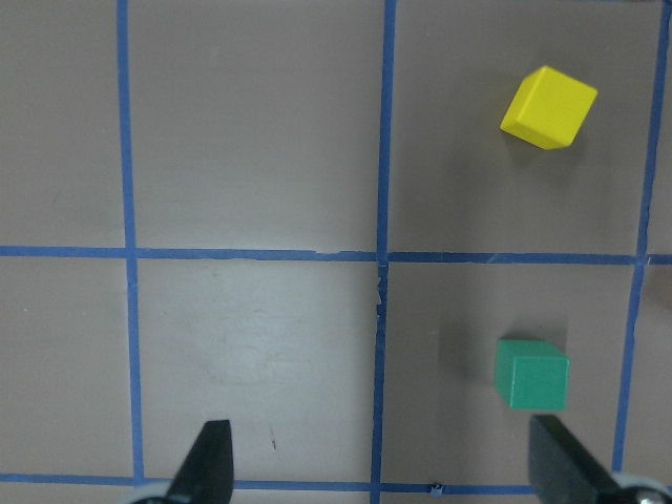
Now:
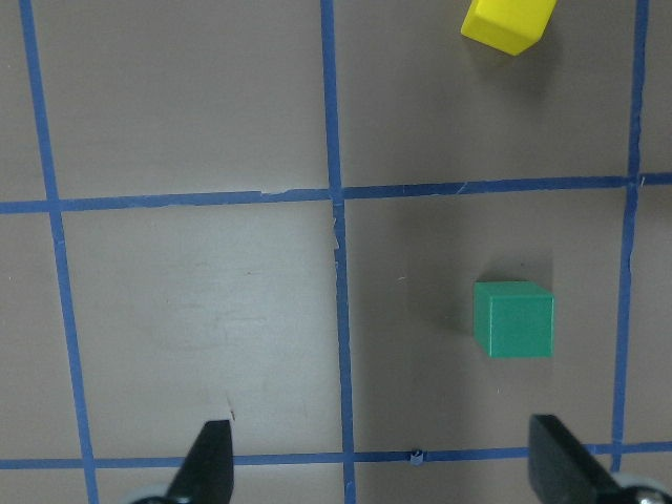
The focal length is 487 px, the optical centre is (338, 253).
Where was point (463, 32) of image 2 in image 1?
[502, 127]
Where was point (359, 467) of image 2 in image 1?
[384, 496]
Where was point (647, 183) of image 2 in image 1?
[652, 262]
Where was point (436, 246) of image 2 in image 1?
[466, 306]
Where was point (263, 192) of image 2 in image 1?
[317, 252]
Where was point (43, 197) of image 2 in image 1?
[122, 245]
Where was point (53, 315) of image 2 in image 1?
[120, 348]
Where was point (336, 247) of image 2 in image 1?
[379, 302]
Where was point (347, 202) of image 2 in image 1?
[391, 264]
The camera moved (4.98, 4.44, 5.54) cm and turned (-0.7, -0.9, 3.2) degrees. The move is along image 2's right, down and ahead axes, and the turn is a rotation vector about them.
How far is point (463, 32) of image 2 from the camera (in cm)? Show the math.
Same point in image 1: (502, 127)
Lens distortion: small
Without the rotation = (502, 127) rotated by (0.7, 0.9, -3.2) degrees = (504, 111)
Shift in y = 111 - 32 = 79 px
Pixels from centre = 111 - 253 = -142 px
Depth = (focal length * move down - pixels from centre * move ahead) / shift = (487 * 4.44 - (-142) * 5.54) / 79 = (2162.28 - (-786.68)) / 79 = 2948.96 / 79 = 37.3 cm
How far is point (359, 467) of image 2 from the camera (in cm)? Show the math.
Same point in image 1: (384, 496)
Lens distortion: small
Without the rotation = (384, 496) rotated by (0.7, 0.9, -3.2) degrees = (405, 486)
Shift in x = 405 - 359 = 46 px
Pixels from centre = 405 - 338 = 67 px
Depth = (focal length * move right - pixels from centre * move ahead) / shift = (487 * 4.98 - 67 * 5.54) / 46 = (2425.26 - 371.18) / 46 = 2054.08 / 46 = 44.7 cm
